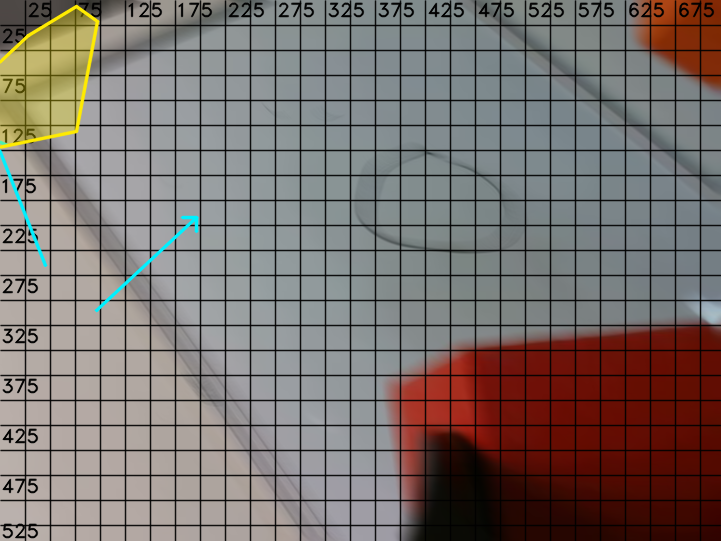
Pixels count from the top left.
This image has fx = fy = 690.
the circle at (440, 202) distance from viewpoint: 19.4in
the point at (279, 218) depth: 18.8in
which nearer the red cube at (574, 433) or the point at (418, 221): The red cube at (574, 433)
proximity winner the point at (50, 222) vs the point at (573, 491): The point at (573, 491)
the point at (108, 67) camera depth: 21.6in
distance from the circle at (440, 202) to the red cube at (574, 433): 15.3in
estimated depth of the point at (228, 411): 15.8in
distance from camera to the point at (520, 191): 19.9in
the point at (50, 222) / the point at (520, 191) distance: 12.9in
